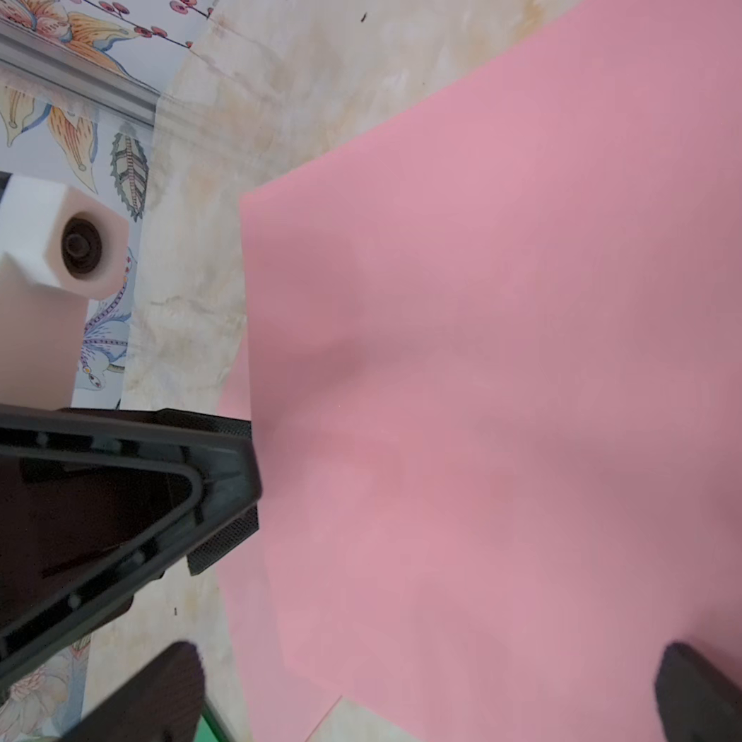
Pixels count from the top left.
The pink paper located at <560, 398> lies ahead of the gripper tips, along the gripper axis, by 4.6 centimeters.
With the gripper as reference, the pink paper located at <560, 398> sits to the right.
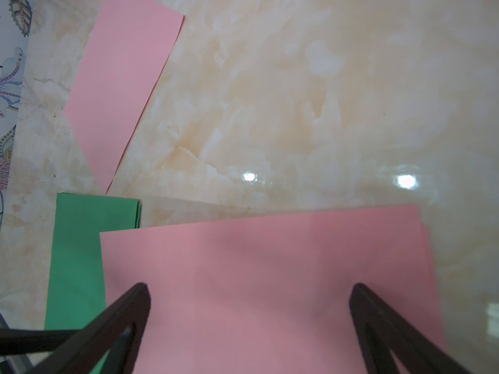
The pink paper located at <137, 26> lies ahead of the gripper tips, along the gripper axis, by 20.8 centimeters.
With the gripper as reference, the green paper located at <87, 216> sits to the left.
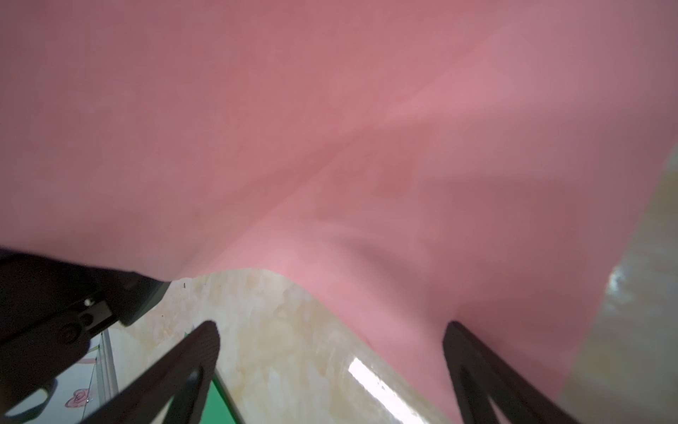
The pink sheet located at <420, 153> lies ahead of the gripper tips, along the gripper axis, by 4.7 centimeters.
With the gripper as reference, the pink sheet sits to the right.
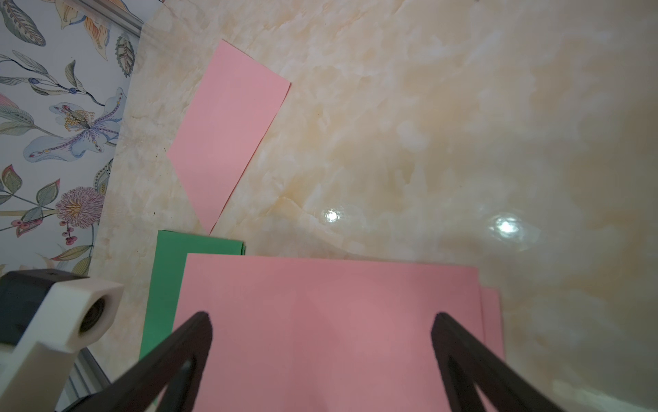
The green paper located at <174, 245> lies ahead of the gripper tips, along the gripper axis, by 18.3 centimeters.
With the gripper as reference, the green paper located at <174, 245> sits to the left.
